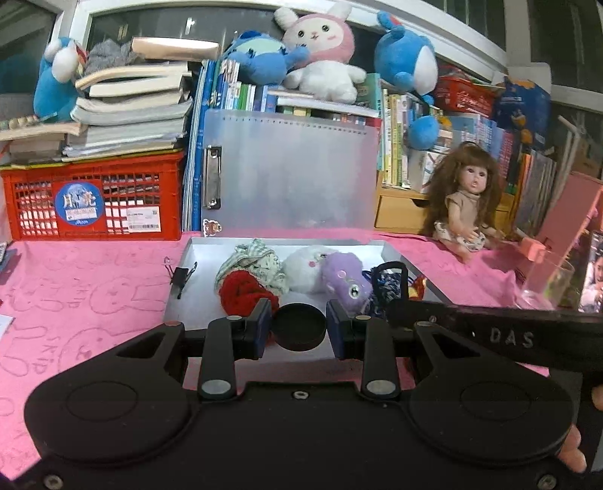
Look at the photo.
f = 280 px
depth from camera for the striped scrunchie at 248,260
31.4 centimetres
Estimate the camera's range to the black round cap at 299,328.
13.5 centimetres
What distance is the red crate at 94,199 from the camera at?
36.9 centimetres
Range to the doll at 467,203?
51.0 centimetres
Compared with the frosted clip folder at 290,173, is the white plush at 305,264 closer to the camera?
yes
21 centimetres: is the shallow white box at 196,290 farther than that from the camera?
yes
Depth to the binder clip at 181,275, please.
27.6 centimetres
